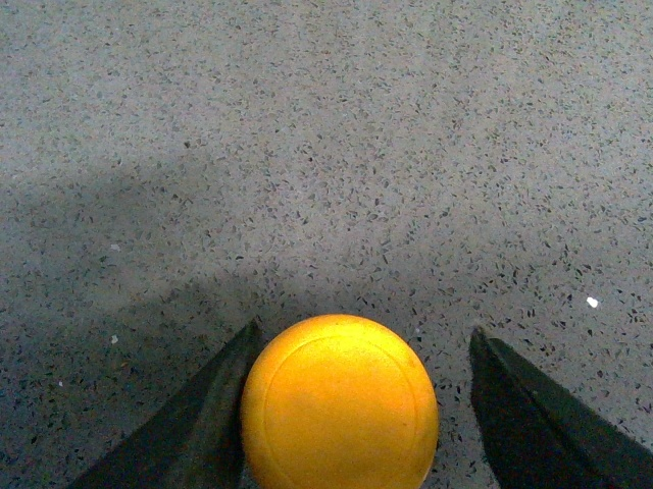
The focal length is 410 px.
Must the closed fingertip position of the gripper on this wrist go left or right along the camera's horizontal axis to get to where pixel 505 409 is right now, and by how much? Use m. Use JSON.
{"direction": "right", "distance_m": 0.028}

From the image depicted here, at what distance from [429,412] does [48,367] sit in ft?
0.445

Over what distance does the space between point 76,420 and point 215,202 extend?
9.4cm

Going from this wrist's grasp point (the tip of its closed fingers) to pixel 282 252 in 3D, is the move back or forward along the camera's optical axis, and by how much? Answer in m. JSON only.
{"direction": "forward", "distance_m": 0.063}

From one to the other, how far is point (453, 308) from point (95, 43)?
0.229m

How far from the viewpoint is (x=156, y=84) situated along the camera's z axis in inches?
8.09

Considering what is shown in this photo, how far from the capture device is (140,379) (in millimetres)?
141

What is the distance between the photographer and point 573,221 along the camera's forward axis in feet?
0.570

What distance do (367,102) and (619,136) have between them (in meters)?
0.124

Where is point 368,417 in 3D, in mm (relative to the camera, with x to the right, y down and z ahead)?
(7, 29, 71)

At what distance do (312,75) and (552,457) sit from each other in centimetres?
19.5

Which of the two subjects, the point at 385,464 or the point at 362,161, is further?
the point at 362,161

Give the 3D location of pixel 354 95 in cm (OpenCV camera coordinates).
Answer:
(1.4, -7.8, 20.5)

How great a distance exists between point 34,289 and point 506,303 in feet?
0.596

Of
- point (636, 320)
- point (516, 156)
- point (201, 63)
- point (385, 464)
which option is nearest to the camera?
point (385, 464)

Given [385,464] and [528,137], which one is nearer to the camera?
[385,464]

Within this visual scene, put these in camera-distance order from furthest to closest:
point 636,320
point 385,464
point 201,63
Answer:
1. point 201,63
2. point 636,320
3. point 385,464

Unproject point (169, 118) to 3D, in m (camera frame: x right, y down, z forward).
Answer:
(-0.075, -0.064, 0.195)

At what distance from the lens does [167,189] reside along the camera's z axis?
0.579ft

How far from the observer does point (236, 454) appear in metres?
0.083

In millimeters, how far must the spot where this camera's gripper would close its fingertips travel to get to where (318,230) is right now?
75

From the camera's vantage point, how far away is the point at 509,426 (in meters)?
0.081

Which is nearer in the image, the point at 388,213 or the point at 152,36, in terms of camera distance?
the point at 388,213

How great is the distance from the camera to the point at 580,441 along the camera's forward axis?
2.51 inches

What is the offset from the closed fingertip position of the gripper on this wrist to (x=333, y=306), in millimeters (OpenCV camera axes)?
(-6, 0, 53)

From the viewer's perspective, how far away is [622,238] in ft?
0.559

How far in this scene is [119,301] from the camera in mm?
153
